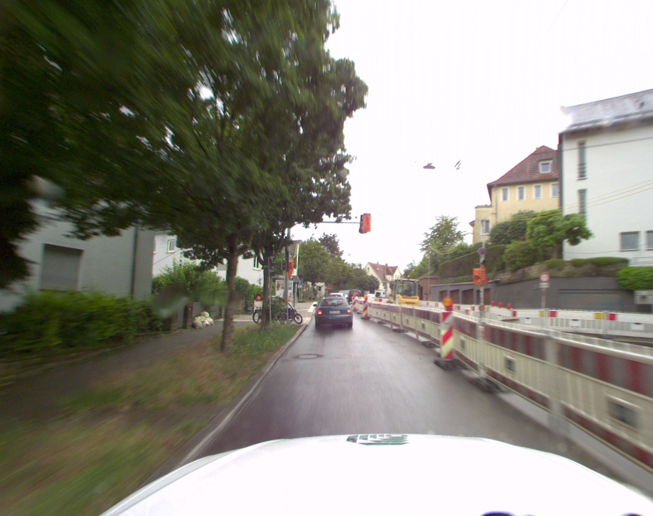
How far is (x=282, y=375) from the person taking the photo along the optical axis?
711 cm

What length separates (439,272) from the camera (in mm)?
33959

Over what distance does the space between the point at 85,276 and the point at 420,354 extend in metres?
11.2

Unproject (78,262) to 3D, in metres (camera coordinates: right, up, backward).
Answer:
(-8.00, -0.22, -13.42)

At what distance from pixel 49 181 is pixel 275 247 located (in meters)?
13.9

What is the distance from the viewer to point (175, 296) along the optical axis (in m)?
17.9

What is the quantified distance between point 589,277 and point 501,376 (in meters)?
14.5

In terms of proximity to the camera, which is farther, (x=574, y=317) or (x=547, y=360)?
(x=574, y=317)

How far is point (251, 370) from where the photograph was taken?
7.12m

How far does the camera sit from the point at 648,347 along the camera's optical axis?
7.98ft

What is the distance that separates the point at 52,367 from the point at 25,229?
2.81 meters

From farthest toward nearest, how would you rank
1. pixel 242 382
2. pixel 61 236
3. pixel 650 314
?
pixel 650 314, pixel 61 236, pixel 242 382

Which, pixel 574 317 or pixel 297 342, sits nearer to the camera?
pixel 297 342

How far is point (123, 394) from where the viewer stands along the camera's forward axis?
5714mm

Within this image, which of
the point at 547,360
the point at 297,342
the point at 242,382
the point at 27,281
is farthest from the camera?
the point at 297,342

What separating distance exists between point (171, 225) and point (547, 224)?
59.0 feet

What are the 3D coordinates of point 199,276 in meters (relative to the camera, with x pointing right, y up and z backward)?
(-5.88, -0.97, -18.68)

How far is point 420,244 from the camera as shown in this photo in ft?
196

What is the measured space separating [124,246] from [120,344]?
4.81 meters

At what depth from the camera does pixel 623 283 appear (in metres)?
15.1

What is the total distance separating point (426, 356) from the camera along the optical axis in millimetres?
8557

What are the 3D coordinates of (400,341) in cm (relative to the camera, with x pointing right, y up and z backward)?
(238, -262, -1140)

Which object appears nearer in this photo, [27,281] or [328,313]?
[27,281]
